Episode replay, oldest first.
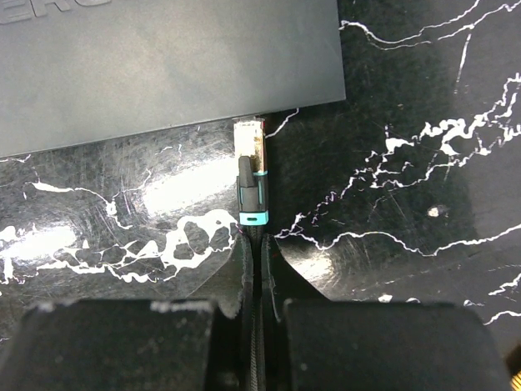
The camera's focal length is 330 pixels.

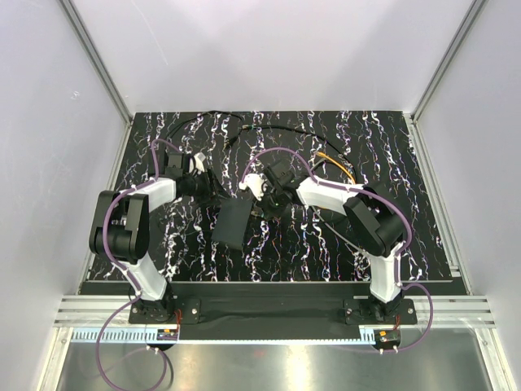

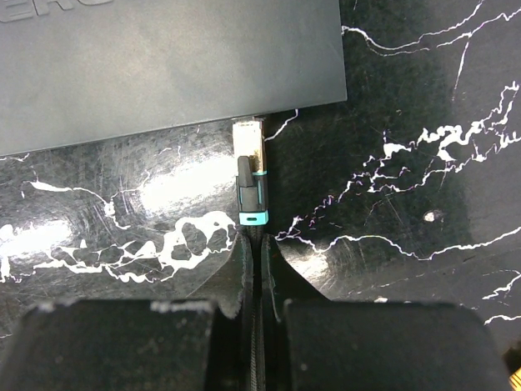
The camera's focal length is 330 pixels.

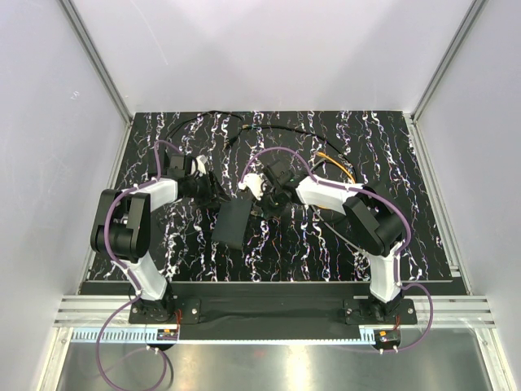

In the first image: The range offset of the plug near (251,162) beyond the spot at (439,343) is 0.099 m.
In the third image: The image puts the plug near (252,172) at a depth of 0.134 m.
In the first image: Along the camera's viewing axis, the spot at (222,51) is 0.111 m out.
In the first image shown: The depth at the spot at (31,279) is 0.172 m.
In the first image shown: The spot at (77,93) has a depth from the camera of 0.116 m.
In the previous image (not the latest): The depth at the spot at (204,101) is 0.115 m.
